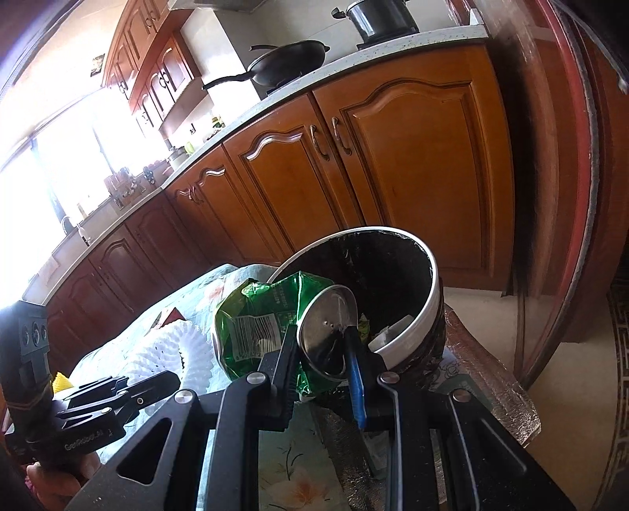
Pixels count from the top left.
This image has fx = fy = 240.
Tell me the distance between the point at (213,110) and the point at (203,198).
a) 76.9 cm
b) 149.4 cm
a
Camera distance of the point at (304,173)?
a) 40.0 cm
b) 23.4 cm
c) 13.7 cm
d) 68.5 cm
d
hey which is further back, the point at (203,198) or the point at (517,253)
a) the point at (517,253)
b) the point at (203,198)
b
